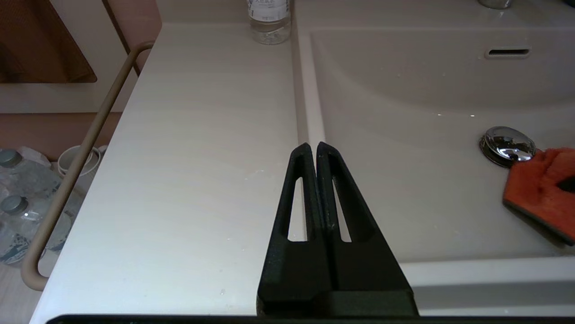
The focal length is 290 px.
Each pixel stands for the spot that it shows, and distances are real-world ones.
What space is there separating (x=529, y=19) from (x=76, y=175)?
638 mm

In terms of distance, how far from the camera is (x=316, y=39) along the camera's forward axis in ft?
1.318

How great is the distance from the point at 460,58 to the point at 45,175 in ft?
2.779

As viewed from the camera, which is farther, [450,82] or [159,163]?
[450,82]

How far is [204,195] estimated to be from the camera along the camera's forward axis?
291 mm

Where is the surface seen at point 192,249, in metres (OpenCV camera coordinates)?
(-0.085, 0.074, 0.255)

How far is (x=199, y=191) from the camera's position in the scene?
29.3 cm

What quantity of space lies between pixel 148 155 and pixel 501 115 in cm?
52.8

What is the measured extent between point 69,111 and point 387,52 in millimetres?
720

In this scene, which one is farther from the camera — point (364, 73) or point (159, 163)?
point (364, 73)

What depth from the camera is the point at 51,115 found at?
704 mm

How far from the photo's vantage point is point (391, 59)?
42.3 centimetres

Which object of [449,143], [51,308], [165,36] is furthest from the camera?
[165,36]

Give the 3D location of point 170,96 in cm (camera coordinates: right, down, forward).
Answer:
(-15.6, -9.3, 38.3)

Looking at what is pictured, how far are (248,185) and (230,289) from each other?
0.104 m

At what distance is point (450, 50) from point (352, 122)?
177mm

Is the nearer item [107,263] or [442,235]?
[107,263]

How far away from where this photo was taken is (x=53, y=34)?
1.633 feet

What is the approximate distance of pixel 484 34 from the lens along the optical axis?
1.311ft

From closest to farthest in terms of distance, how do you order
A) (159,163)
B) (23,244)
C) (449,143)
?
(159,163) < (449,143) < (23,244)

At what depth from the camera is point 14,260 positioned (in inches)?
24.85

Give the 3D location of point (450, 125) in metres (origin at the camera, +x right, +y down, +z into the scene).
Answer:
(0.259, -0.065, 0.454)

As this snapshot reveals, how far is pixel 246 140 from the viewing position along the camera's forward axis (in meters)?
0.341
